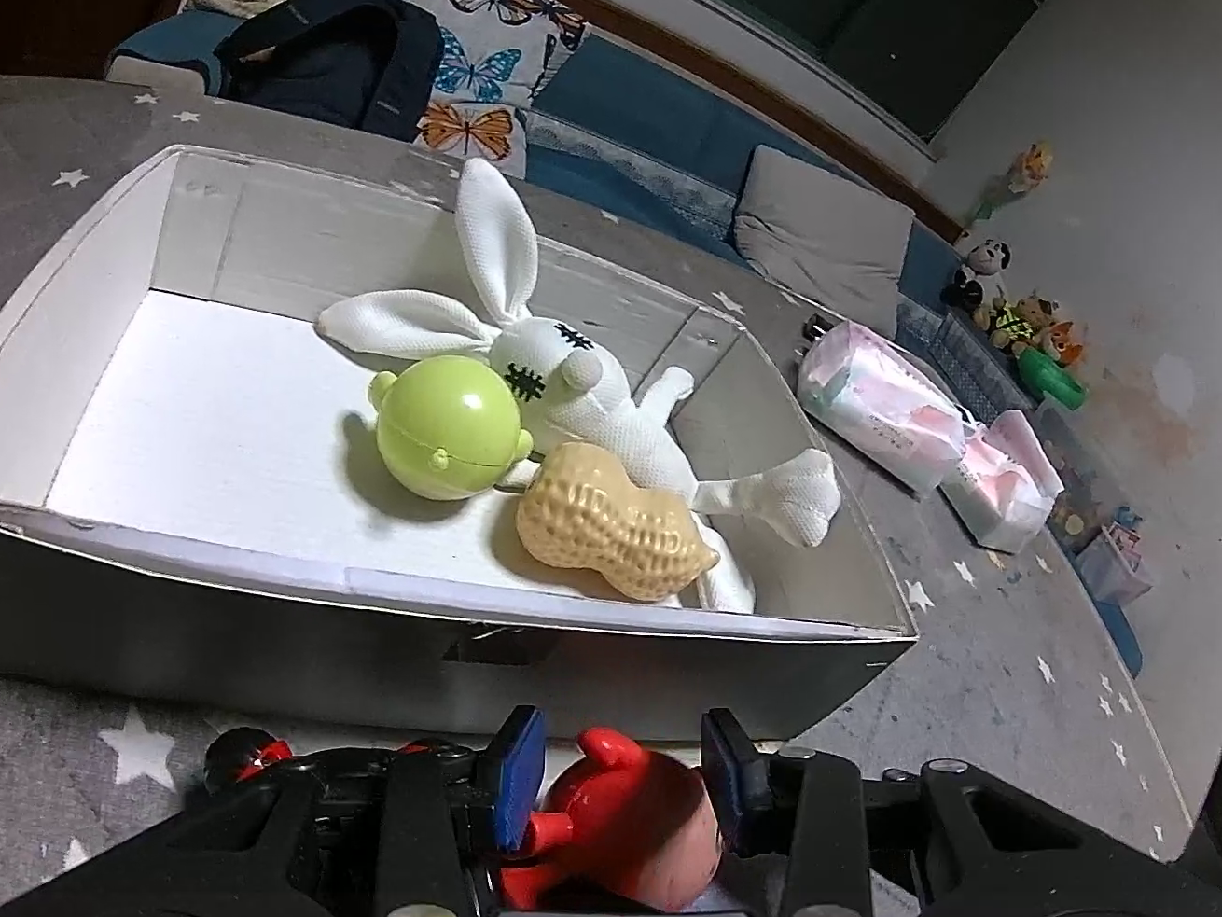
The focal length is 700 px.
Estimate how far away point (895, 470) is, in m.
0.468
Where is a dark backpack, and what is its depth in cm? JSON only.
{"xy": [341, 60], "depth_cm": 88.7}
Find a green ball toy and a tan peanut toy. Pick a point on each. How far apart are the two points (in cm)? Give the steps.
Green ball toy: pixel (449, 428), depth ≈ 21.1 cm
Tan peanut toy: pixel (612, 535), depth ≈ 23.1 cm
Offset in the image plane ≈ 6.1 cm
Depth offset = 23.1 - 21.1 = 2.0 cm
Total distance = √(offset in the image plane² + depth offset²) = √(6.1² + 2.0²) = 6.4 cm
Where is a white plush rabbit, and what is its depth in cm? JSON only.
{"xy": [584, 386], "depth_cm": 25.6}
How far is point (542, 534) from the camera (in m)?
0.230
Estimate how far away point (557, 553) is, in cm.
23.3
